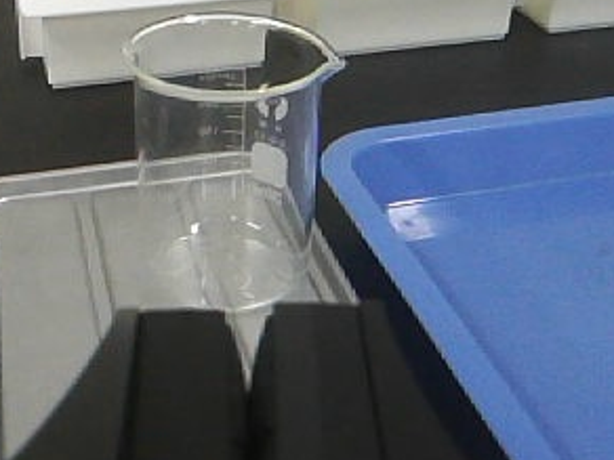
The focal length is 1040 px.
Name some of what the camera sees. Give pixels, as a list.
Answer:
- beaker [226,158]

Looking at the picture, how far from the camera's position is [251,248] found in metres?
0.390

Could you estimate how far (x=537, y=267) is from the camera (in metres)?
0.439

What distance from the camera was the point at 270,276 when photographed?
1.305ft

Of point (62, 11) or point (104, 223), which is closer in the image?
point (104, 223)

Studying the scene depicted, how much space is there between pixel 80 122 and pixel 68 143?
2.2cm

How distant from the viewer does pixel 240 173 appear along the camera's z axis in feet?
1.216

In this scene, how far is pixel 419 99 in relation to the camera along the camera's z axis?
57.6 centimetres

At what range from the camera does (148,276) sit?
41.4 cm

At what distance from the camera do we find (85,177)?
48.2 centimetres

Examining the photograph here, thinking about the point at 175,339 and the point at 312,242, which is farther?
the point at 312,242

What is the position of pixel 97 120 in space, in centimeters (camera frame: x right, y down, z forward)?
(-11.2, -5.8, 54.6)

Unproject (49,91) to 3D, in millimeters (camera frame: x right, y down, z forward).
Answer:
(-146, -78, 575)

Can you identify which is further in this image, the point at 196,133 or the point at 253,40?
the point at 253,40

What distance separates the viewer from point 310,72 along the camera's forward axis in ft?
1.224

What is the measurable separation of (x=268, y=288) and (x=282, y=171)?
0.167 feet

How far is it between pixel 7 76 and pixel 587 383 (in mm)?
374

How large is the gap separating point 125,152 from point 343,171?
0.131 m
